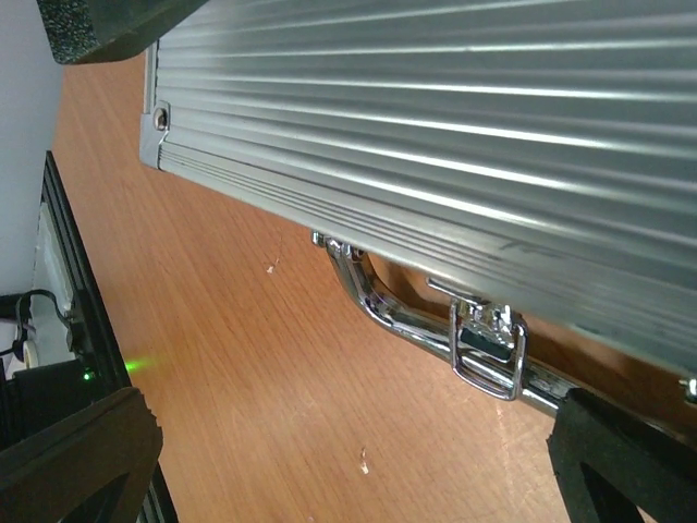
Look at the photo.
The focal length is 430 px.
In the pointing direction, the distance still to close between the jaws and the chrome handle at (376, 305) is 4.7 cm.
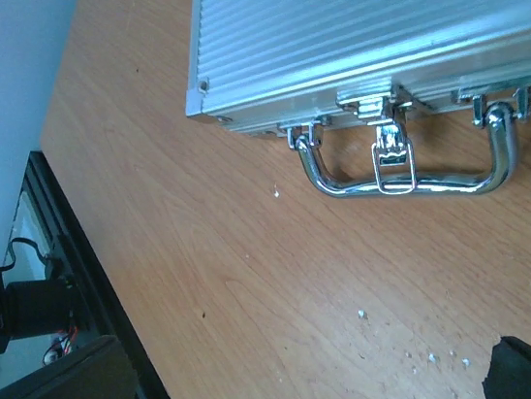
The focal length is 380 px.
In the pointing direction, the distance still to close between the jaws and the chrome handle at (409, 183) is 9.6 cm.
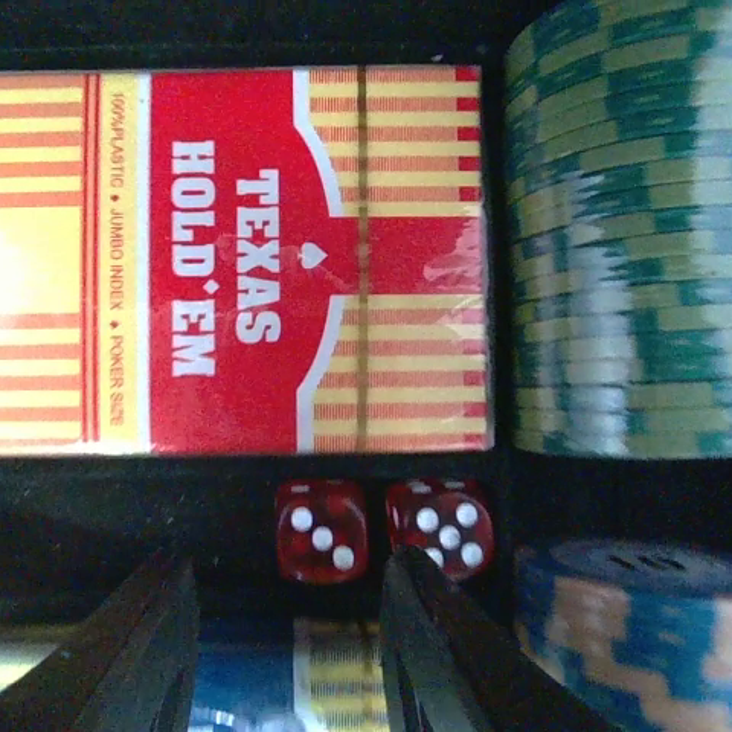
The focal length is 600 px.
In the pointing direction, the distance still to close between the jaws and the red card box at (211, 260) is 2.5 cm.
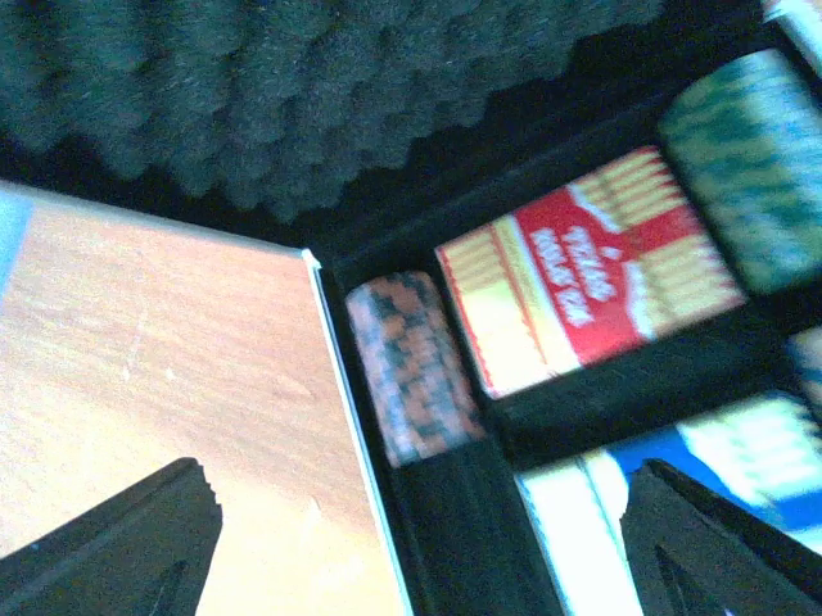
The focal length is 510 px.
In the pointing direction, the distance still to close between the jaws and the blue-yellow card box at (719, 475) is 4.9 cm.
